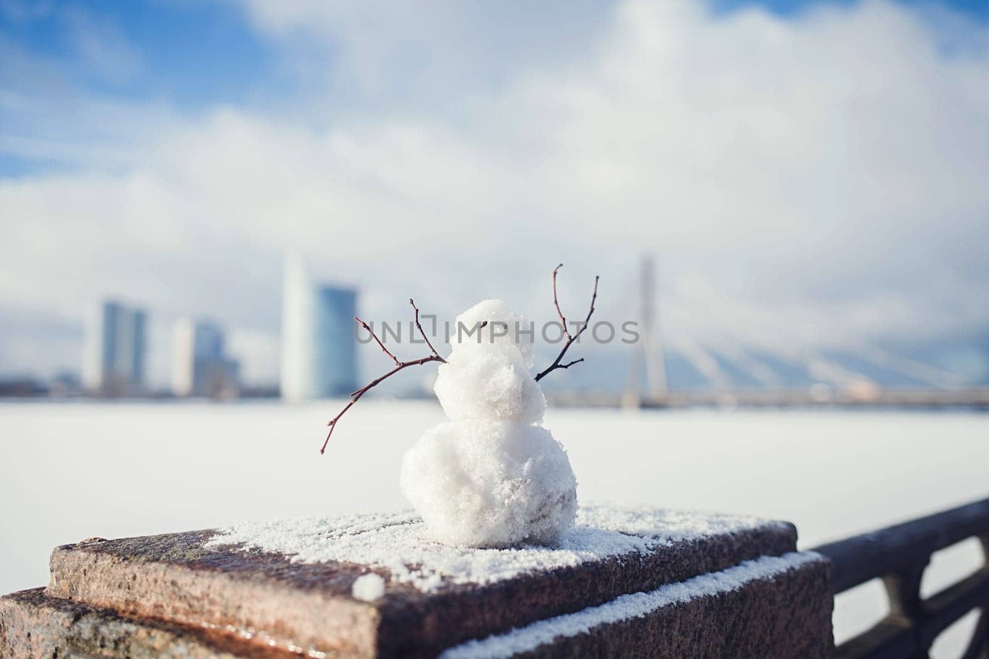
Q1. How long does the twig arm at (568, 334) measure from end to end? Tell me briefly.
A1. About 4.1 inches, I think.

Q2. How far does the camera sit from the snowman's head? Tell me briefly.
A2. Maybe 35.8 inches.

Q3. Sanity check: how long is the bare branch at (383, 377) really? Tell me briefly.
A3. Approximately 5.3 inches.

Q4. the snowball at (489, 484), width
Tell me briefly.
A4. Looks like 5.5 inches.

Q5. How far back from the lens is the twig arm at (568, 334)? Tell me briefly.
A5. The camera is 37.4 inches from the twig arm at (568, 334).

